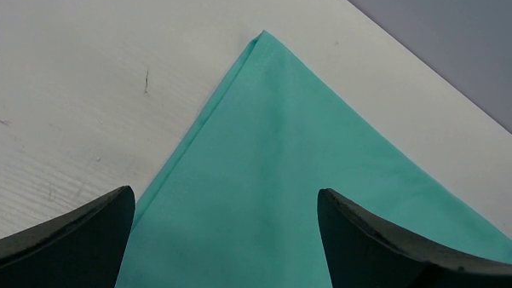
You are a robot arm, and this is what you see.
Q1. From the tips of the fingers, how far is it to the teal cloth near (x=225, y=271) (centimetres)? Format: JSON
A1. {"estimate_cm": 9.0}

